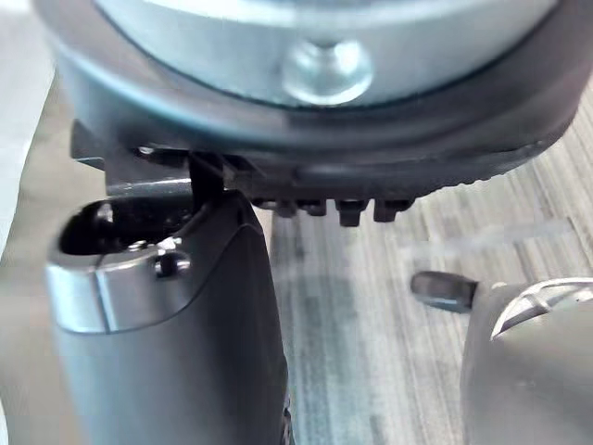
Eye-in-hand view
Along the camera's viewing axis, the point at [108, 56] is 4 cm out.
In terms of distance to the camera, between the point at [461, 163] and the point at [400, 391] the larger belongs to the point at [400, 391].
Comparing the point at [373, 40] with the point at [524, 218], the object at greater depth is the point at [524, 218].
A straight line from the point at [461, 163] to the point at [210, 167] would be 6 cm long.
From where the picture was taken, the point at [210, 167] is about 6 cm away.
